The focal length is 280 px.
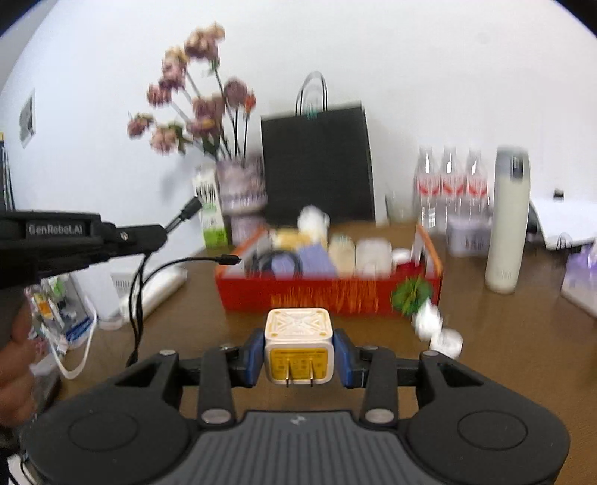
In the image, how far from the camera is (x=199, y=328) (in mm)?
399

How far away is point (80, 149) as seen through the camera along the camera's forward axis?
36.36 inches

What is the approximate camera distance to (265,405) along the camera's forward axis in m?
0.257

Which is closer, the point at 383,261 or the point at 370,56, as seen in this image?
the point at 383,261

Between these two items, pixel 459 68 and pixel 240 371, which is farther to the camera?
pixel 459 68

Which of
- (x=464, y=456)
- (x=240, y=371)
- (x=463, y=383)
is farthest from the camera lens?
(x=240, y=371)

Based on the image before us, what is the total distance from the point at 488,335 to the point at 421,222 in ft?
1.336

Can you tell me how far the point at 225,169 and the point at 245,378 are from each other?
650 millimetres

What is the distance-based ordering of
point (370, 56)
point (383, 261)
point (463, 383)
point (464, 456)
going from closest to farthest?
point (464, 456) < point (463, 383) < point (383, 261) < point (370, 56)

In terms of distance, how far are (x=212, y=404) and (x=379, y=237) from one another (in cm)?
52.1

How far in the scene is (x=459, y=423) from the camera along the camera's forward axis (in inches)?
1.88

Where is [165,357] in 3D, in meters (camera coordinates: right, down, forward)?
(-0.045, 0.030, 0.082)

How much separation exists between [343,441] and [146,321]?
0.480 metres

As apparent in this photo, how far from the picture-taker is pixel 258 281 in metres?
0.384

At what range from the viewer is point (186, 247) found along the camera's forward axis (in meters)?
0.936

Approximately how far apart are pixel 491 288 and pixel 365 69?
57.7 cm

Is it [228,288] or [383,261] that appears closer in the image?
[228,288]

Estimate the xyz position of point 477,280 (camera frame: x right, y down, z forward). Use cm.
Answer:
(31.2, 2.1, 41.9)

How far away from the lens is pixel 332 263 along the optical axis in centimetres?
47.7

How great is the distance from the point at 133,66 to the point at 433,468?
48.30 inches

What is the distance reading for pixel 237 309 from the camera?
0.422m

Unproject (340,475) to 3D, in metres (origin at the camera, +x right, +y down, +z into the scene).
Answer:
(0.007, 0.036, 0.038)

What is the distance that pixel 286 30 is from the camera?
0.543 metres
